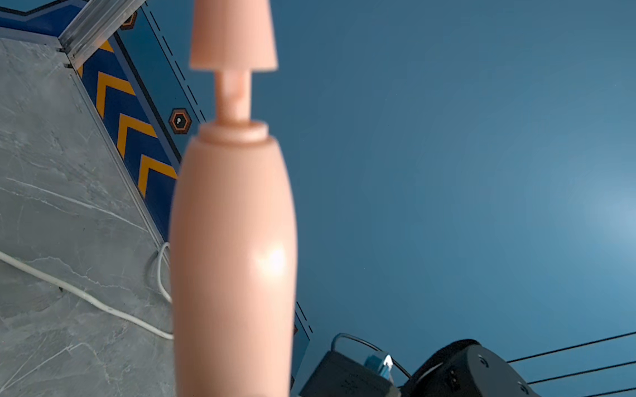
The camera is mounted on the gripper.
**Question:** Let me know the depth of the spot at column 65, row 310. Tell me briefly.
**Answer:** Close to 39.8 centimeters.

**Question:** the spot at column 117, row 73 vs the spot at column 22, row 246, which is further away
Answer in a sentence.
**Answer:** The spot at column 117, row 73 sits farther back.

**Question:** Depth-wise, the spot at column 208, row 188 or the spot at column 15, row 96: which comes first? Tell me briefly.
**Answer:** Going with the spot at column 208, row 188.

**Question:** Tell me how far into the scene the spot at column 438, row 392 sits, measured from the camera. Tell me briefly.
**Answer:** Approximately 21.8 centimeters.

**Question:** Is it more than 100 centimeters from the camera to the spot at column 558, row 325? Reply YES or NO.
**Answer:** NO.

